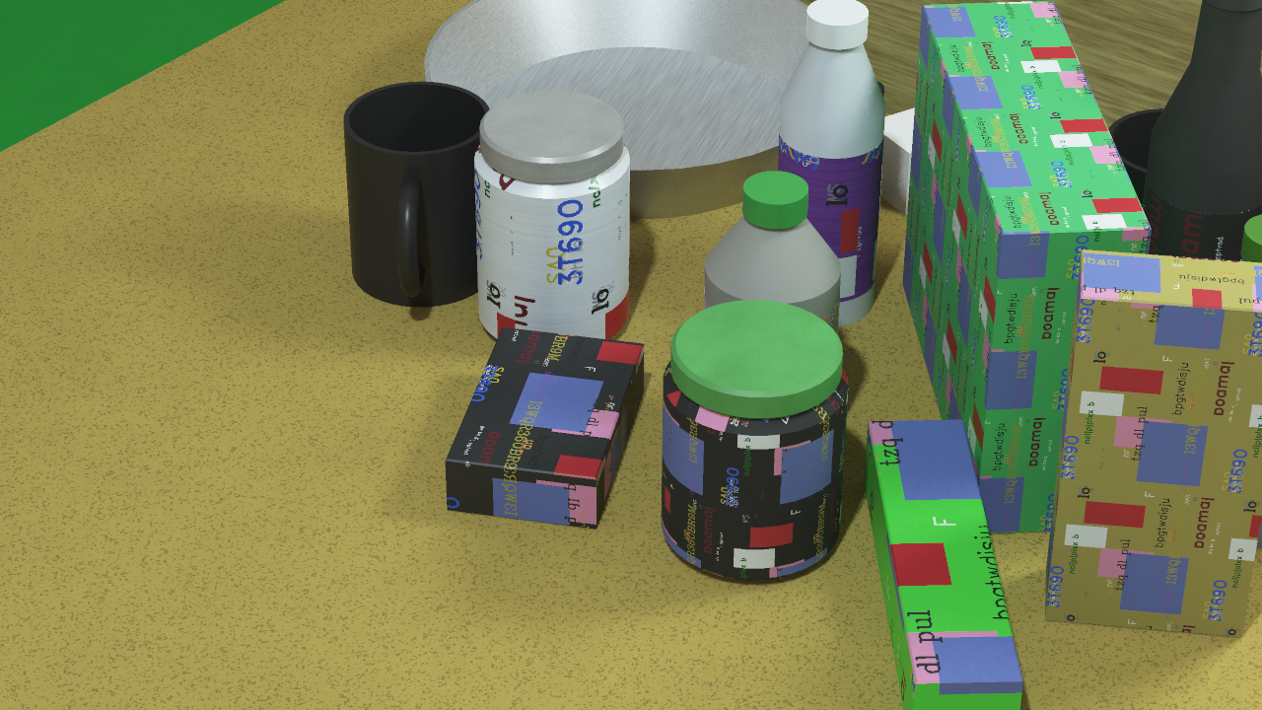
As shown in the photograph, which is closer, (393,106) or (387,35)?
(393,106)

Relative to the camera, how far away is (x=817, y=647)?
1275mm

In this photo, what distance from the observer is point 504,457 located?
4.395ft

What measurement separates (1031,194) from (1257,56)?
143 millimetres

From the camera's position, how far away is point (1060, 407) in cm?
130.4

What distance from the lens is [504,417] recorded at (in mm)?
1366

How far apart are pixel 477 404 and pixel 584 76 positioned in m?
0.373

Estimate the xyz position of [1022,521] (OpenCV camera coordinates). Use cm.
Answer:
(18.1, 7.7, 133.9)

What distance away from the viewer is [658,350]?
57.72 inches

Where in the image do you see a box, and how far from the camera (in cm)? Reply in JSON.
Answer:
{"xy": [939, 569], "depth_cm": 126.0}

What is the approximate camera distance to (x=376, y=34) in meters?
1.744

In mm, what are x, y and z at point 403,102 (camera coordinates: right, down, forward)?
(-119, -132, 1510)

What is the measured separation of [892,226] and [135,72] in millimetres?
1591

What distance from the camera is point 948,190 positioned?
4.500ft

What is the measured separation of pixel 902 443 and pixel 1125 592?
12.8 cm

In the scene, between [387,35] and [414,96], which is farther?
[387,35]

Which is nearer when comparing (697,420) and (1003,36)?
(697,420)

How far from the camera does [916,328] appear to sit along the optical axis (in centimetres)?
147.9
